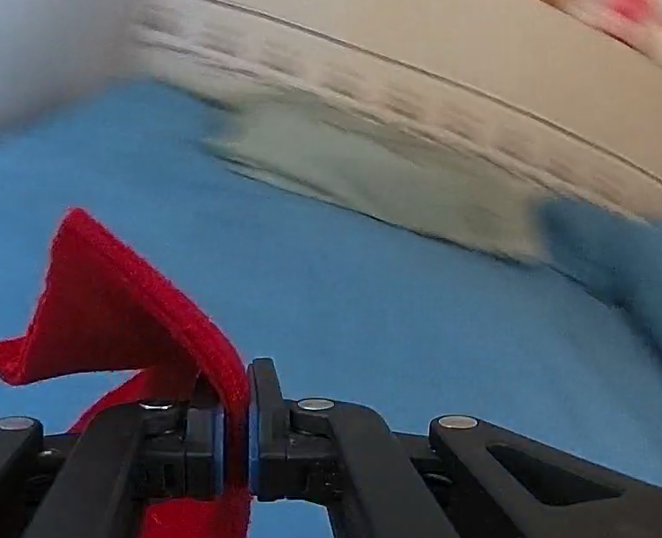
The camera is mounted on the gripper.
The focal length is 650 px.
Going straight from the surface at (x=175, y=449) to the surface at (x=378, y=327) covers sixty-six centimetres.
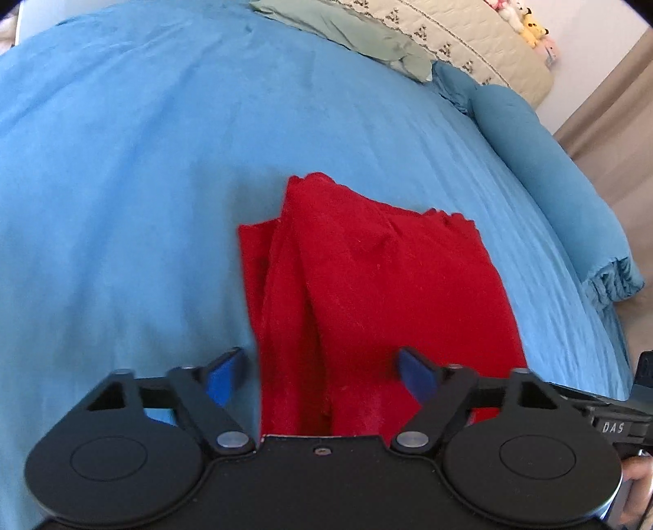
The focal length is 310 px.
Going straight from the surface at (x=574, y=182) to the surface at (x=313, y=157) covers seventy-one centimetres.
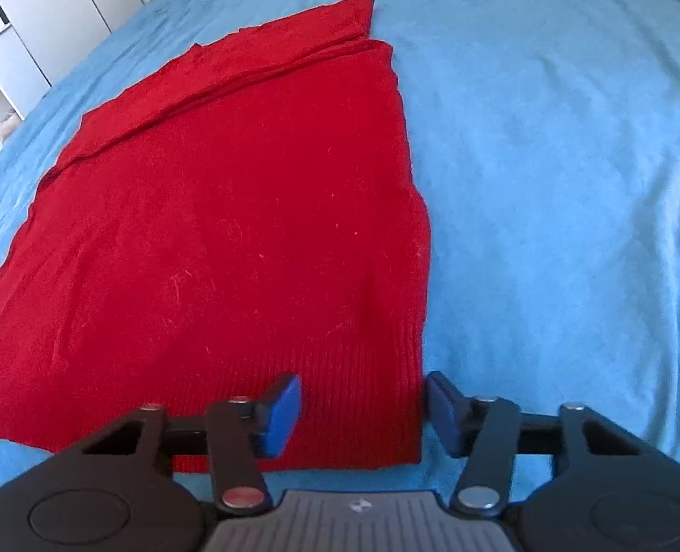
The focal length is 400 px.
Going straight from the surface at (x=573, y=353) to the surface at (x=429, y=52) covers thirty-two centimetres.
